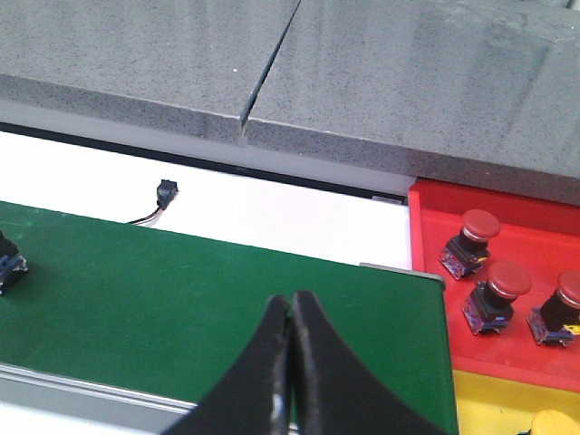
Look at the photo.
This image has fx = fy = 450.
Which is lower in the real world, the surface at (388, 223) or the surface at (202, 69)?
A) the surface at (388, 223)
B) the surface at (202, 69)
A
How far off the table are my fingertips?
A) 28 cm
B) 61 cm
A
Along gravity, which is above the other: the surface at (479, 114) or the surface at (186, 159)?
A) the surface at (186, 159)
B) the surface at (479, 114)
B
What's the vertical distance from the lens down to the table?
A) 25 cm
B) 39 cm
B
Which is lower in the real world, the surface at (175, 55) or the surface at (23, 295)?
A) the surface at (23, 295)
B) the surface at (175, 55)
A
